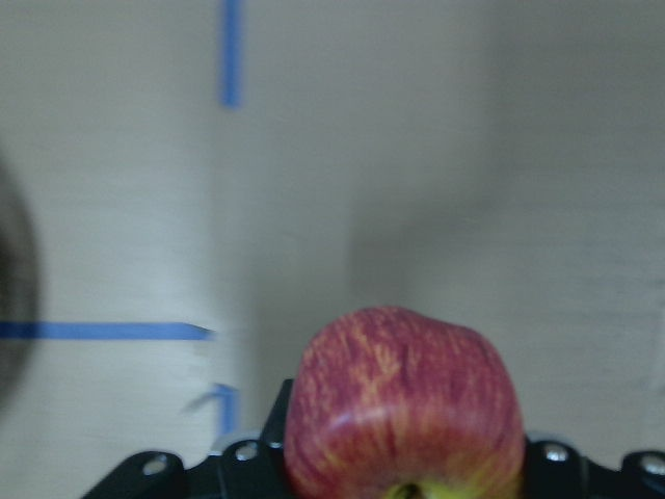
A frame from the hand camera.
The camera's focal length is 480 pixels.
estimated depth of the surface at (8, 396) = 24.0 cm
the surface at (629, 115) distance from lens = 22.3 cm
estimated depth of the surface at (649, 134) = 22.5 cm
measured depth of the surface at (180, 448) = 24.4 cm
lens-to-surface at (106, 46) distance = 21.7 cm
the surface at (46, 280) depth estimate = 23.2 cm
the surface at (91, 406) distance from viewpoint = 24.1 cm
